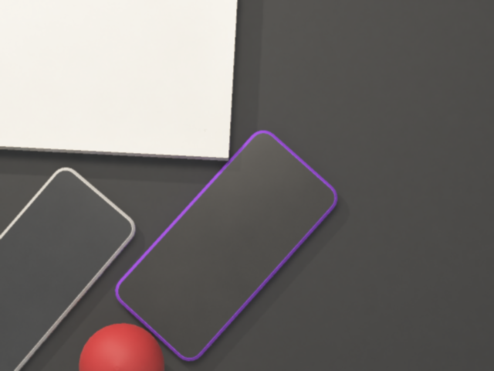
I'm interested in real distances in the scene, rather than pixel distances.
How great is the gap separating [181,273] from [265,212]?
72 millimetres

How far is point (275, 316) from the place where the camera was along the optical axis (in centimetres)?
79.0

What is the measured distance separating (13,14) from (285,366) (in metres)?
0.316

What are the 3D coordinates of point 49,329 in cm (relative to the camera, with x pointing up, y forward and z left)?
(-9.9, 78.1, 13.6)

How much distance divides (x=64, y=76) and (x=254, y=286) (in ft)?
0.659

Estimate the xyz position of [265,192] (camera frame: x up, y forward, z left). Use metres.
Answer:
(-0.005, 0.792, -0.013)

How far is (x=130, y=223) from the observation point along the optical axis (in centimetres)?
79.0

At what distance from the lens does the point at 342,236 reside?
0.796 meters

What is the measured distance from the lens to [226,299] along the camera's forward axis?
783 mm

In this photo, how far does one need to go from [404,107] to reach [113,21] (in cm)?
21.7

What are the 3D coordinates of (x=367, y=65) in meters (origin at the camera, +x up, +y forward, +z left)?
(0.086, 0.810, -0.086)

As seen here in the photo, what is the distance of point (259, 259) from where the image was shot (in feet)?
2.580

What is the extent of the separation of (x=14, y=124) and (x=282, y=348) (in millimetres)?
246

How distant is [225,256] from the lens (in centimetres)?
78.7

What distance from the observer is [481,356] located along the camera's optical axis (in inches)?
30.96

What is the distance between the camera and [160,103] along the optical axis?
0.804 m

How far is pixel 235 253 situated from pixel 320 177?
3.15 inches

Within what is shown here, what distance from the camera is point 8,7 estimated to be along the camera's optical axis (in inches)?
32.00
